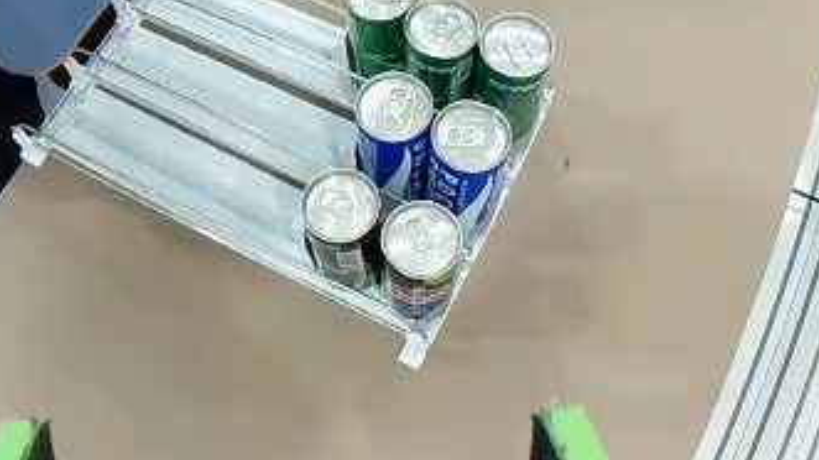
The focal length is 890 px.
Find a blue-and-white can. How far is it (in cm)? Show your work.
Position in the image: (471, 139)
Endpoints: (432, 152), (500, 175)
Size in pixels = √((500 - 432)² + (175 - 152)²) = 72 px
True size ≈ 4.7 cm
Distance = focal length × true size / size in pixels = 890 × 4.7 / 72 = 58.1 cm
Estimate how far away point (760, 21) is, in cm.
73.5
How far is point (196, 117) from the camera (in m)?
0.74
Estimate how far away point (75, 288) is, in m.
0.70
